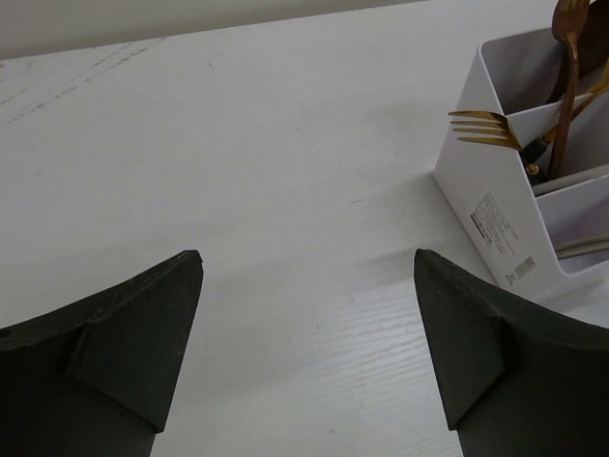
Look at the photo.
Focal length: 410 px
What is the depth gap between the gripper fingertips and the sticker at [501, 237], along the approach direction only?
About 88 millimeters.
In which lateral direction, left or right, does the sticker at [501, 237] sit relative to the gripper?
Right.
